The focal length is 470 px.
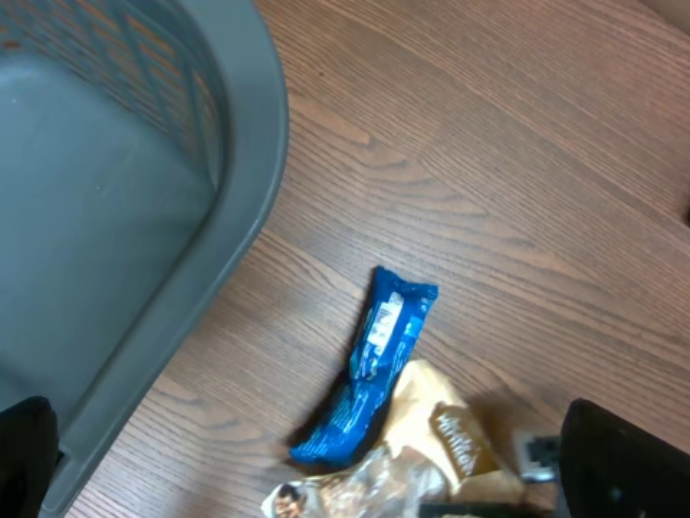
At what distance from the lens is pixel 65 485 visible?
14.1 centimetres

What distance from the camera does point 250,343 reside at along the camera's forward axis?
1.388 feet

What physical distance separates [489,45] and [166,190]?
0.331 metres

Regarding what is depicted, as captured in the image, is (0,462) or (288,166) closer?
(0,462)

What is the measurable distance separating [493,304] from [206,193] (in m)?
0.286

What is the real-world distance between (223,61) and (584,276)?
16.92 inches

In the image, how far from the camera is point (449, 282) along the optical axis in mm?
448

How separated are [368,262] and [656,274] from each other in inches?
11.29

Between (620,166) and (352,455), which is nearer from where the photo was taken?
(352,455)

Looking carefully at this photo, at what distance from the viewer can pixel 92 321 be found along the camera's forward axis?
39.1cm

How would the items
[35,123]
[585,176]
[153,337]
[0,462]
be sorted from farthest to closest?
[585,176] → [35,123] → [153,337] → [0,462]

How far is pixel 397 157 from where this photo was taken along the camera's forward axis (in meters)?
0.440

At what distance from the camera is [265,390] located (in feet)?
1.396

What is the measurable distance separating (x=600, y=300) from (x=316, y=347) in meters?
0.280

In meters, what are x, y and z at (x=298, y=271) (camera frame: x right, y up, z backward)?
(-0.043, -0.011, -0.428)

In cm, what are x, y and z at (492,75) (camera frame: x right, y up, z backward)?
(13.9, 17.4, -45.3)

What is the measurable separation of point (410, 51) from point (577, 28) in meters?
0.167

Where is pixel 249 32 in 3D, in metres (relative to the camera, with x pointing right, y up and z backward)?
(-0.029, 0.069, -0.141)

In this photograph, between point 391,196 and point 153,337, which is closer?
point 153,337

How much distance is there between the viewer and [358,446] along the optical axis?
426 mm

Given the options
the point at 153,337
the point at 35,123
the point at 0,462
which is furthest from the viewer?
the point at 35,123

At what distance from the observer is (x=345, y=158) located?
1.421ft

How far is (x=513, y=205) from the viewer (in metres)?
0.457
